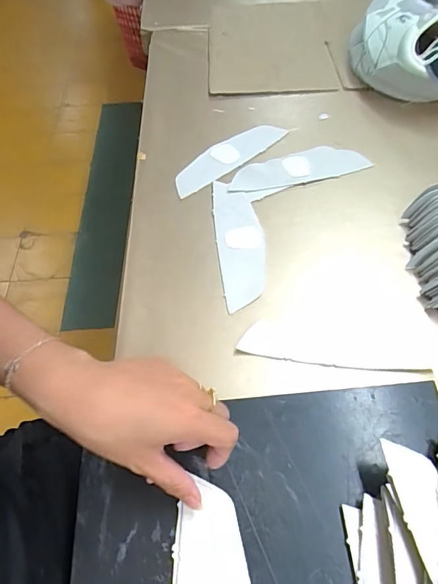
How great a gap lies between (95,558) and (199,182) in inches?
16.44

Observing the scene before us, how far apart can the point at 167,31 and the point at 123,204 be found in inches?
31.05

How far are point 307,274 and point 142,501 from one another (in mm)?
273

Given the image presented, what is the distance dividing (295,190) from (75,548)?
0.444 metres

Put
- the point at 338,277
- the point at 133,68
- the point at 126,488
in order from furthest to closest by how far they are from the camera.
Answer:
1. the point at 133,68
2. the point at 338,277
3. the point at 126,488

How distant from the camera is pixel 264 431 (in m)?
0.348

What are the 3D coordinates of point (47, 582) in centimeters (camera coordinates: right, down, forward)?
(-13.3, 22.5, 32.5)

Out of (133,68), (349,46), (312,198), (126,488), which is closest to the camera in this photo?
(126,488)

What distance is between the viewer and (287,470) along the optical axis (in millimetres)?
329

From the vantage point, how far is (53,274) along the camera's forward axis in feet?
4.579

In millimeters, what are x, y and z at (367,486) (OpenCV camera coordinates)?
(113, 149, 322)

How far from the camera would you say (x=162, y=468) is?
28.6 centimetres

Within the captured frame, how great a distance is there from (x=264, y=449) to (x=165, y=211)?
1.052ft

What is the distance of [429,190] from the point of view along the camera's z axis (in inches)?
18.75

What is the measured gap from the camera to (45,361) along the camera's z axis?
28.2cm

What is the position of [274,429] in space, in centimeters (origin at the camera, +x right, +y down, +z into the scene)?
(4.6, 11.4, 34.9)

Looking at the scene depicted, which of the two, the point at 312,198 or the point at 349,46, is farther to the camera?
the point at 349,46

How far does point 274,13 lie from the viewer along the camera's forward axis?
0.764 m

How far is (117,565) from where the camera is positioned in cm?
29.9

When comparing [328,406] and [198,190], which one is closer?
[328,406]

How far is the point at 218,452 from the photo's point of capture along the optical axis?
0.993 feet

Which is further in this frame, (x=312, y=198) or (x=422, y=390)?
(x=312, y=198)

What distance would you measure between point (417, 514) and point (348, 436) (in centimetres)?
7.5
